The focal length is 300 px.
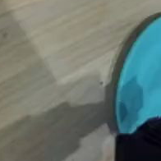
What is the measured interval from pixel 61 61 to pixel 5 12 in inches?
1.69

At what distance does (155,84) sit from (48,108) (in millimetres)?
101

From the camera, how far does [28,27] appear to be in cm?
16.1

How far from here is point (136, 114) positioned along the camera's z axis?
9.01 inches

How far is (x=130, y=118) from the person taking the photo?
8.83 inches

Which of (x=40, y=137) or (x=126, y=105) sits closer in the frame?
(x=40, y=137)

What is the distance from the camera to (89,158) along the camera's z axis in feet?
0.70

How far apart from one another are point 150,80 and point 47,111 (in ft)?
0.31

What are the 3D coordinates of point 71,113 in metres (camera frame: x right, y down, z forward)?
(-0.005, 0.022, 0.194)

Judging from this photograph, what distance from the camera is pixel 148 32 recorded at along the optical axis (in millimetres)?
213

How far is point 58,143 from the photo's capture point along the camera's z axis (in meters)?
0.19

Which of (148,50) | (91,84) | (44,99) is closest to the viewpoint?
(44,99)

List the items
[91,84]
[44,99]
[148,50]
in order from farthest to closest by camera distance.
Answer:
[148,50], [91,84], [44,99]

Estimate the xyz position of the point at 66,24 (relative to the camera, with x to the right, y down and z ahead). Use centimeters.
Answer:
(-0.8, -3.2, 17.5)

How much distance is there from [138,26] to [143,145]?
0.10 m

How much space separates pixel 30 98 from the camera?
0.561ft

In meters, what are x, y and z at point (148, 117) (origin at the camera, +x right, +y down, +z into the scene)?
(0.056, 0.030, 0.240)

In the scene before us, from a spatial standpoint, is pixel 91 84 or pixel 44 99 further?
pixel 91 84

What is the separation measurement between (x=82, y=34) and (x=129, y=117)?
3.01 inches

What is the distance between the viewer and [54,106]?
18.3cm

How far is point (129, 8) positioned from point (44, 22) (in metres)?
0.07

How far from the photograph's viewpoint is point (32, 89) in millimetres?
170

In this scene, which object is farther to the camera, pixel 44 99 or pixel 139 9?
pixel 139 9
